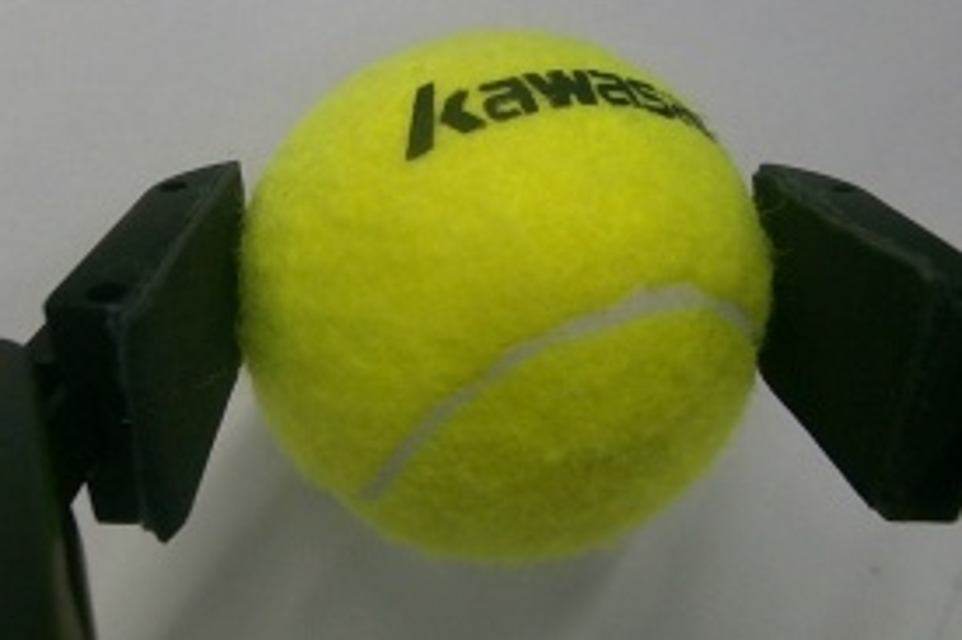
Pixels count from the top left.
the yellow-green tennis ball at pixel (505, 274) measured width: 2.2in
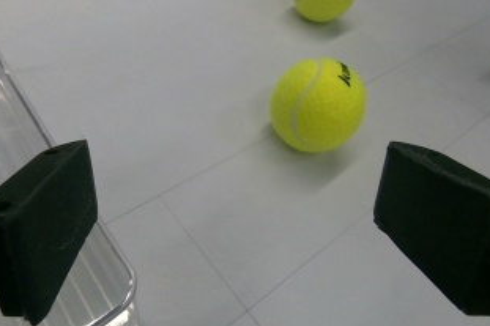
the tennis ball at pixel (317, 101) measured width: 2.4in
